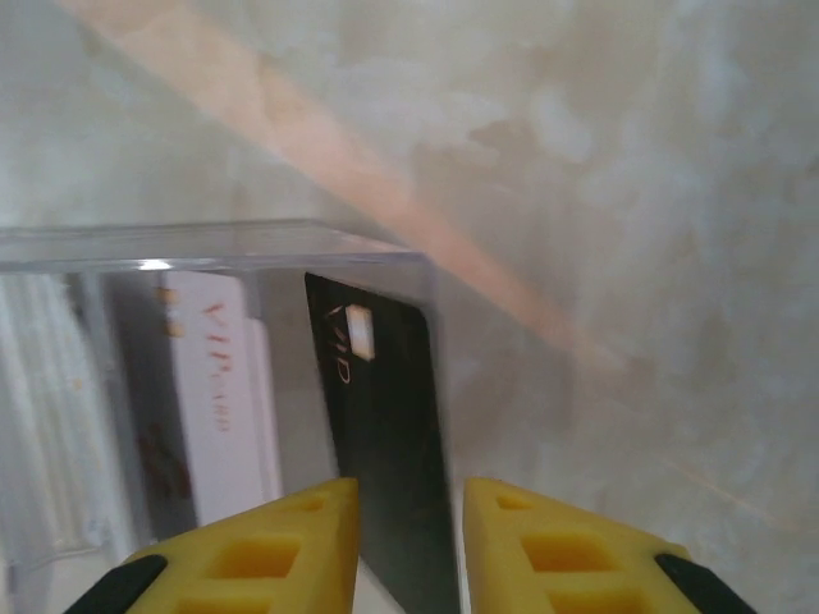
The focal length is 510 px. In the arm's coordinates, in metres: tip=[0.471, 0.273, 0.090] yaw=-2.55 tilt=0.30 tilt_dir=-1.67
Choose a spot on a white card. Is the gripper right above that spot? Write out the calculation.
White card: at (218, 384)
Spot straight below the gripper: (365, 368)
Error right in the picture: about -0.038 m
Error up in the picture: about 0.016 m (as if seen from straight overhead; perspective puts the point's pixel below the landing spot)
Picture right, in the arm's axes = (cos(yaw), sin(yaw)) = (cos(-2.55), sin(-2.55)) = (-0.830, -0.558)
Picture up, in the arm's axes = (-sin(yaw), cos(yaw)) = (0.558, -0.830)
Move = error right * picture right + error up * picture up = -0.038 * (-0.830, -0.558) + 0.016 * (0.558, -0.830) = (0.040, 0.008) m
Goal = tip + move = (0.471, 0.273) + (0.040, 0.008) = (0.511, 0.281) m
Distance to move = sqrt(0.040^2 + 0.008^2) = 0.041 m
Lined up (within 0.02 m)? 0.041 >= 0.02, so no
